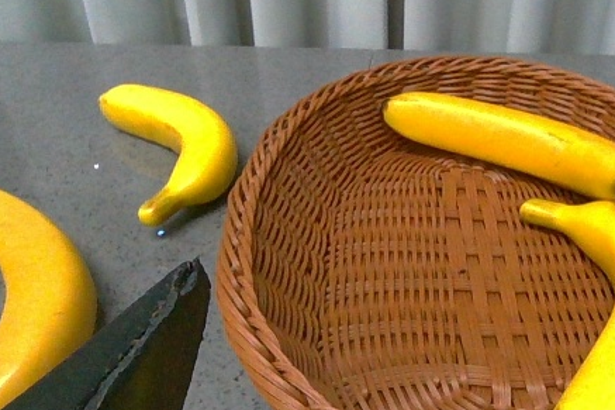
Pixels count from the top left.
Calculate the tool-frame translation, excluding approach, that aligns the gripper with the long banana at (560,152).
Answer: Move the gripper 107 mm to the right and 106 mm down.
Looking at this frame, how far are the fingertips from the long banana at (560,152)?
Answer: I'd put it at 266 mm.
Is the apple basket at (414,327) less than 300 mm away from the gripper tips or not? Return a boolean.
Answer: True
